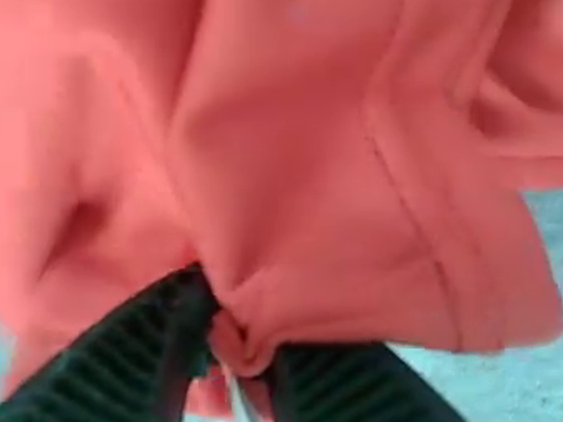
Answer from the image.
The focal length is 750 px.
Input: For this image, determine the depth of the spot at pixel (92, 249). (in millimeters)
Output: 183 mm.
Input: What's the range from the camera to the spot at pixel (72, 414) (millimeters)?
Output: 95 mm.
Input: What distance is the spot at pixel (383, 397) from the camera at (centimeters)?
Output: The depth is 9.9 cm.
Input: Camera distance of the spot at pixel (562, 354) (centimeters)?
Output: The depth is 18.7 cm.
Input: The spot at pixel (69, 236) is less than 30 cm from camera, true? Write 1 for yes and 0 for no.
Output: 1
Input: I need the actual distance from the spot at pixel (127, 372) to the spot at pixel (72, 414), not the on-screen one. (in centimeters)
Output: Approximately 1.0 cm.
